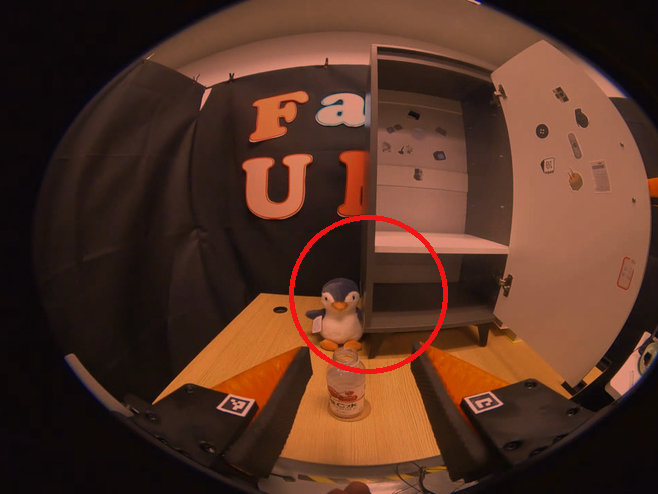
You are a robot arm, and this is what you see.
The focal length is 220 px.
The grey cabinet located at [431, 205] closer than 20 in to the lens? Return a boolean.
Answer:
False
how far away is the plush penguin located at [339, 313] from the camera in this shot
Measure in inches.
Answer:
Approximately 22.8 in.
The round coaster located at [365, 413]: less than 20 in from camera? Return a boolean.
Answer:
True
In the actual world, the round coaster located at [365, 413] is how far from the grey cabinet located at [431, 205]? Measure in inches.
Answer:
Approximately 28.8 in.
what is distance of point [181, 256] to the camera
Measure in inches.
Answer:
Approximately 33.7 in.
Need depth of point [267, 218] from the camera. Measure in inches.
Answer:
Approximately 38.8 in.
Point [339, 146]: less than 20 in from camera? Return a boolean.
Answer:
False
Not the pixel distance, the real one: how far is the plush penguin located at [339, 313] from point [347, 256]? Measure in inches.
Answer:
Approximately 16.7 in.
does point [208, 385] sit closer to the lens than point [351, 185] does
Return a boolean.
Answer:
True
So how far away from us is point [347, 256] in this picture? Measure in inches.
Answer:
Approximately 38.1 in.
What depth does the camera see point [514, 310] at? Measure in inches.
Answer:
Approximately 14.0 in.
